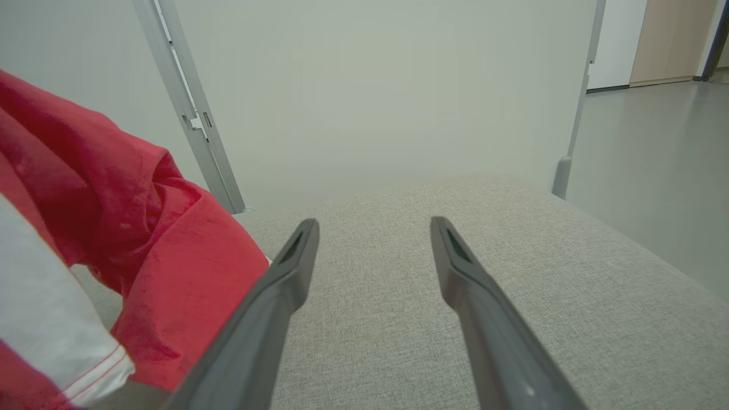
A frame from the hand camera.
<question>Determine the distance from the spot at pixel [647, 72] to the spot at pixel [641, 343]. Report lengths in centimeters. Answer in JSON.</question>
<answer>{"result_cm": 383.4}</answer>
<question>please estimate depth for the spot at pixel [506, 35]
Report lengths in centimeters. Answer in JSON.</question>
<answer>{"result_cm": 65.9}</answer>
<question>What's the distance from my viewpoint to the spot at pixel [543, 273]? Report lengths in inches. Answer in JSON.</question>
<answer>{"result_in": 10.7}</answer>
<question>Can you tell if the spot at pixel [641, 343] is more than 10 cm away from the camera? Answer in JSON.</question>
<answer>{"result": true}</answer>
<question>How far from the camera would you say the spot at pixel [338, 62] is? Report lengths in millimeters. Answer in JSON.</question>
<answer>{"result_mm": 645}</answer>
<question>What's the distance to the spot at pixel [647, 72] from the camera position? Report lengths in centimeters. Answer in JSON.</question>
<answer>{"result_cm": 264.9}</answer>
